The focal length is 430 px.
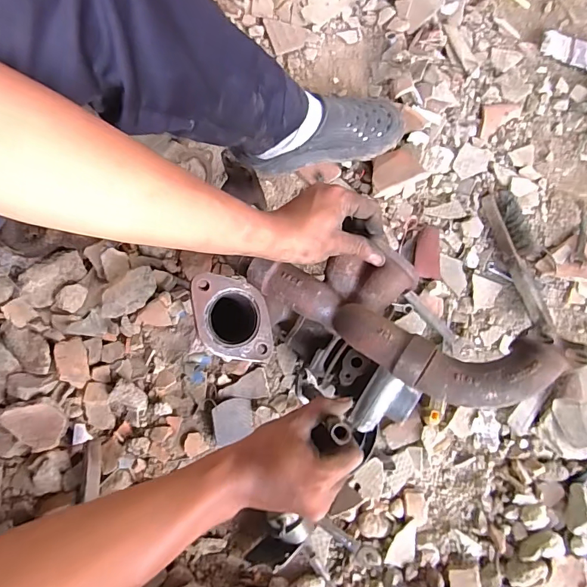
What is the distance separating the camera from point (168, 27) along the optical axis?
34.2 centimetres

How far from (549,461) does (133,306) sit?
2.011 feet

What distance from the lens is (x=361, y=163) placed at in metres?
0.695

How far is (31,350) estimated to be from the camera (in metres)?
0.603

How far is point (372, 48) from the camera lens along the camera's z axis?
76.8 cm

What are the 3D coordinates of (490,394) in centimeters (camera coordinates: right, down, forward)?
(18.0, 9.3, 39.2)

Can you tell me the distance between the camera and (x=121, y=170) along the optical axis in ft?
0.939

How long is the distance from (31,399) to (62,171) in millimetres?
446

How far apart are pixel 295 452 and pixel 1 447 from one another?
0.468 metres

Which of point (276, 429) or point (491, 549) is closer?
point (276, 429)

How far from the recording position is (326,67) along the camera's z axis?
76.3 cm

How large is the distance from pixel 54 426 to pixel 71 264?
23.2 cm

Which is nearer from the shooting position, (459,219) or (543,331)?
(543,331)

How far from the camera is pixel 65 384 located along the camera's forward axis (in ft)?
2.041

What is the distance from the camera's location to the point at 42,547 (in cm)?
27.6

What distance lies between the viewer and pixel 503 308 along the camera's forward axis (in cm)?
64.3

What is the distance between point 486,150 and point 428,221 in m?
0.156

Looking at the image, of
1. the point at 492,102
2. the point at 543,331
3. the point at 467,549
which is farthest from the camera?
the point at 492,102

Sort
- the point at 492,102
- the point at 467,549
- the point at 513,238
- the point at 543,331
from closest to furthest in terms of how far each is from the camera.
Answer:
1. the point at 543,331
2. the point at 467,549
3. the point at 513,238
4. the point at 492,102

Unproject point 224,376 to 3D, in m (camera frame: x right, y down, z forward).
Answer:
(-0.101, 0.122, 0.627)

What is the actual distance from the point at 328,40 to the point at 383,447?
695 millimetres

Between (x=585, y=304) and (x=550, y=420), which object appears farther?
(x=585, y=304)

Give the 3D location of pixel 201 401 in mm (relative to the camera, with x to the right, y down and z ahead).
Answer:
(-134, 157, 624)
